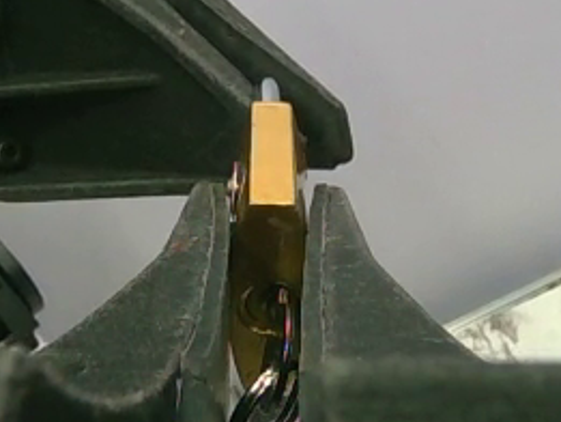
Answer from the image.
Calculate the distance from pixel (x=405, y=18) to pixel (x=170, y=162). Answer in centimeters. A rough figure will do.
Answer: 56 cm
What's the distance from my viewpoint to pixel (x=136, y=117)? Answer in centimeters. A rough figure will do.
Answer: 17 cm
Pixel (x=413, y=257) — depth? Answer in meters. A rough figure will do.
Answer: 0.83 m
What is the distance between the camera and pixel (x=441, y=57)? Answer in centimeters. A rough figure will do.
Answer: 72 cm
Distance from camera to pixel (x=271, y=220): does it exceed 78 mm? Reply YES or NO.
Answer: YES
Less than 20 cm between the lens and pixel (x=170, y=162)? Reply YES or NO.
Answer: YES
